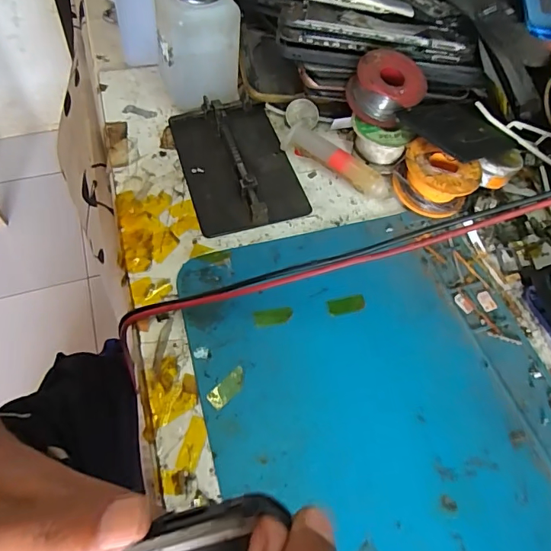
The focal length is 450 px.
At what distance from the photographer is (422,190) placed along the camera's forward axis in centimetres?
32.4

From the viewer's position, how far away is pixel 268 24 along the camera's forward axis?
0.39m

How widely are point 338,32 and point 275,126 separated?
8.6 centimetres

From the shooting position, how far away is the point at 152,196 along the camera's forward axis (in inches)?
12.21

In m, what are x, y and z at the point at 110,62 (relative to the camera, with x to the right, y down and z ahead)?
(-0.151, -0.194, 0.383)

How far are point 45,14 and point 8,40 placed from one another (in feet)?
0.44

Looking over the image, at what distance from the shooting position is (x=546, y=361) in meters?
0.29

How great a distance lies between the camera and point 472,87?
362mm

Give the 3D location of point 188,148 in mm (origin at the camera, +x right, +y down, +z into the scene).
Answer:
(-67, -98, 334)

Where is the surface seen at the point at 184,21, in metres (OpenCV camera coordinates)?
(-0.062, -0.174, 0.287)

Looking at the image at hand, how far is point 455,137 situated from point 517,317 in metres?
0.12

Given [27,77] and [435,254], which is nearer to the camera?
[435,254]

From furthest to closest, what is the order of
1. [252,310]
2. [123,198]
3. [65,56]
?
[65,56] → [123,198] → [252,310]

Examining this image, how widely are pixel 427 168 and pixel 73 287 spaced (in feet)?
3.78

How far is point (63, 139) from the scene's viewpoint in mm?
606

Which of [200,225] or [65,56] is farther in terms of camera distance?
[65,56]

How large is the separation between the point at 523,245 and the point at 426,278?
8.3cm

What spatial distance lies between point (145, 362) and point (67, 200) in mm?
1302

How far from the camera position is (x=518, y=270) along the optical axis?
317 millimetres

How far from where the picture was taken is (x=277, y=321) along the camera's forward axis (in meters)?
0.28

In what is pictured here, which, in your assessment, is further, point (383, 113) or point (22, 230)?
point (22, 230)

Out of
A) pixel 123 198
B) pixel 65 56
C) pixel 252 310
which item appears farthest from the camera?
pixel 65 56

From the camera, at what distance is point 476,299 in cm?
30.1
